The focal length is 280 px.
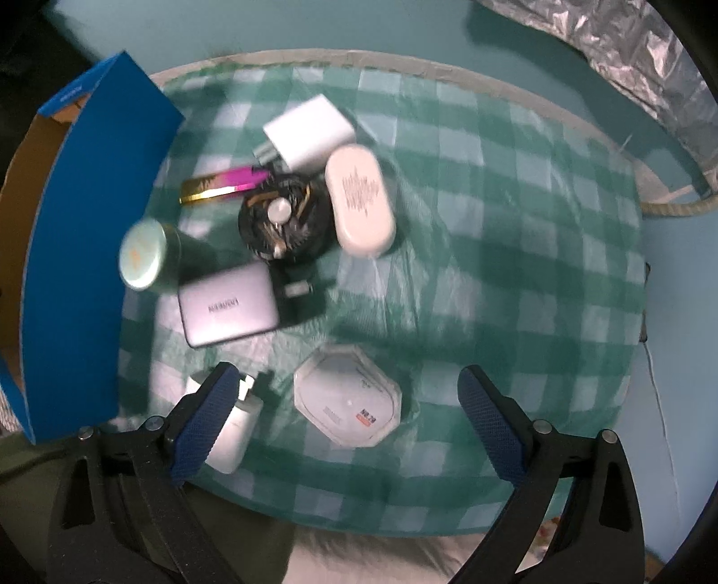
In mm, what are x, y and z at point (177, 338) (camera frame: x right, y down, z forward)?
(-129, 36, 180)

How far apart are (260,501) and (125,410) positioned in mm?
150

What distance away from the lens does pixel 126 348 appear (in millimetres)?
182

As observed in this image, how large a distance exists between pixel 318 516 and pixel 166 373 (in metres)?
0.165

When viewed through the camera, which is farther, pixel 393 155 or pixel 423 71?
pixel 423 71

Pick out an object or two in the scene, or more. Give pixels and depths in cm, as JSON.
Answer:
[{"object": "silver power bank", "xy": [227, 310], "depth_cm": 14.2}, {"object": "green checked cloth", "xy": [516, 252], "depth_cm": 16.9}, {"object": "teal tin", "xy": [146, 254], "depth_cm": 12.1}, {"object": "white charger", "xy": [310, 130], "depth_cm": 15.9}, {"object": "black round fan", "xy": [283, 220], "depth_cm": 15.3}, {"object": "white plug adapter", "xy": [240, 422], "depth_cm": 14.5}]

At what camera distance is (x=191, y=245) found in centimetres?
15.7

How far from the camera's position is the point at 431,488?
158 mm

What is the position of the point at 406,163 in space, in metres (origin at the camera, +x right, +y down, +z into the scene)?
(0.042, -0.090, 0.180)

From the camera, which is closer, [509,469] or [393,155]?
[509,469]

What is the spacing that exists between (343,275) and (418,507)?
0.605 ft

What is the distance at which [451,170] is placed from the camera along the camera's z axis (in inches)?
6.97

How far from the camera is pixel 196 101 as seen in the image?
19.6 centimetres

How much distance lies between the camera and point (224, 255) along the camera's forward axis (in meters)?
0.183

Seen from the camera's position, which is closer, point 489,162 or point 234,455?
point 234,455

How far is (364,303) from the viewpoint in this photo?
174 mm

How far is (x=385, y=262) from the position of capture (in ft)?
0.574

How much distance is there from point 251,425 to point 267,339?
0.191 feet
